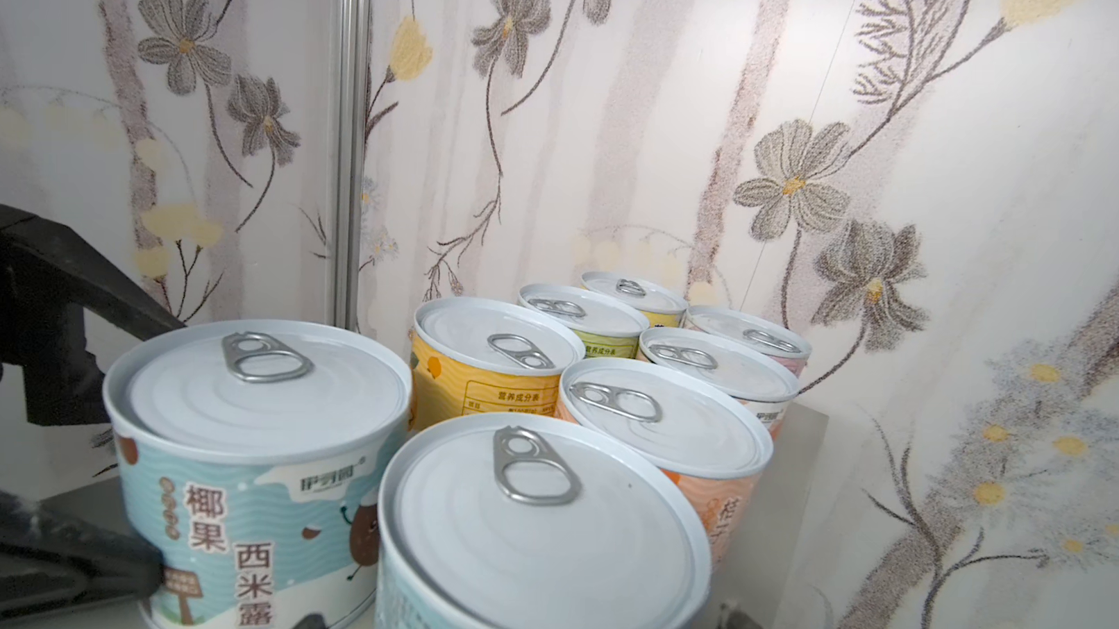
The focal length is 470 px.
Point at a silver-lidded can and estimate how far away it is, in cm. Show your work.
Pixel: (702, 355)
Endpoints: (654, 328), (787, 406)
Size in the image = sqrt((787 - 654)**2 + (406 - 328)**2) = 154 px
Physical size ~ 7.5 cm
Distance from the camera = focal length * physical size / size in the image = 470 * 7.5 / 154 = 22.9 cm
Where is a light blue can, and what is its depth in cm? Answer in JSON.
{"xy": [544, 546], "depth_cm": 10.0}
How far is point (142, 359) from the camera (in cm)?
12.7
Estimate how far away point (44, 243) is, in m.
0.148
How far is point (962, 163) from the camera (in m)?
0.361
